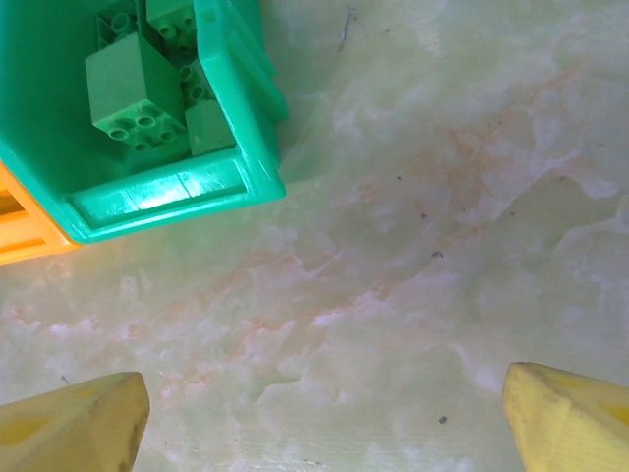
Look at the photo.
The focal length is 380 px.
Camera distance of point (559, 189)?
Approximately 7 inches.
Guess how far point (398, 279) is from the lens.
Approximately 7 inches.
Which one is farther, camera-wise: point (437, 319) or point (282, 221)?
Point (282, 221).
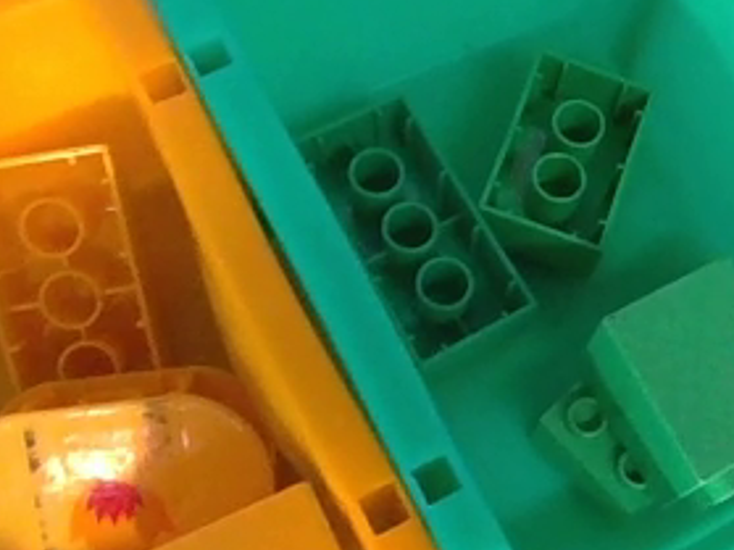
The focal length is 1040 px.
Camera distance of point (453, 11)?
Approximately 10 inches.
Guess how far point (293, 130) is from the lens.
Approximately 11 inches.
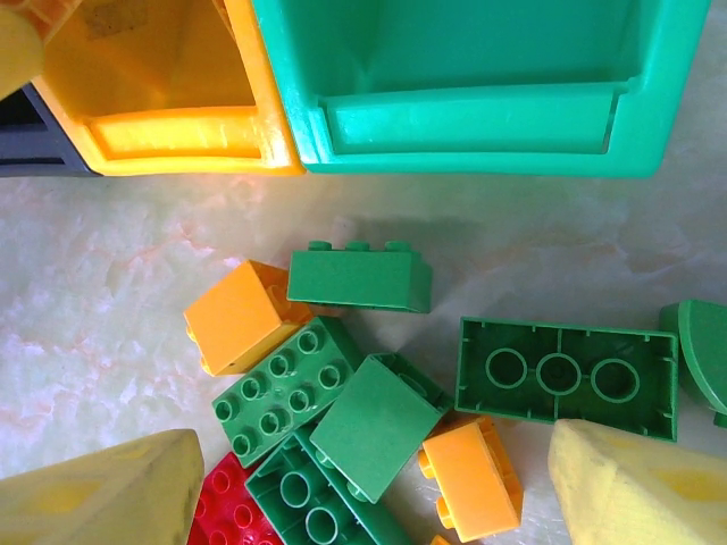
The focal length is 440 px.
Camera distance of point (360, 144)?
Approximately 6 inches.
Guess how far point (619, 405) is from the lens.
Approximately 5 inches.
